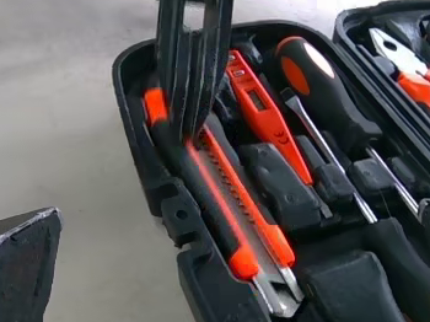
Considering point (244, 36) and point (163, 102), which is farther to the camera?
point (244, 36)

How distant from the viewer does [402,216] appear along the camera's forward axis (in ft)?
0.750

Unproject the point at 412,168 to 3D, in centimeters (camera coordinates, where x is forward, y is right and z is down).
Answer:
(24.0, 9.6, 0.4)

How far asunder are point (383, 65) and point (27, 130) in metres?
0.206

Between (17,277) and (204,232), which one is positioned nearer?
(17,277)

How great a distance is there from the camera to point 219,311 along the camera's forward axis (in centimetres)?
18.5

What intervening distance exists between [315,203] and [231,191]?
38mm

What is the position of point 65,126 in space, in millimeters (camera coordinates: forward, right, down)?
(260, -81, -19)

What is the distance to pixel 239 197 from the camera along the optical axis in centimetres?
22.3

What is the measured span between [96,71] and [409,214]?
191 millimetres

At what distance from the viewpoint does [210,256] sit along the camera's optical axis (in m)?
0.198

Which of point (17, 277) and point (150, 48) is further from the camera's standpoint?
point (150, 48)

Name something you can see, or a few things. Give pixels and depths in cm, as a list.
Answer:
- orange-and-black utility knife [224, 198]: 22.1 cm

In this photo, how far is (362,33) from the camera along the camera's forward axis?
1.040 feet

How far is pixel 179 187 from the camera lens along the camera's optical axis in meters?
0.218

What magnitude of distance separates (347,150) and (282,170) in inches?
1.56

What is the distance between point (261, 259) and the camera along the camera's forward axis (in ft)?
0.670

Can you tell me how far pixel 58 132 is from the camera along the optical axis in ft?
0.843
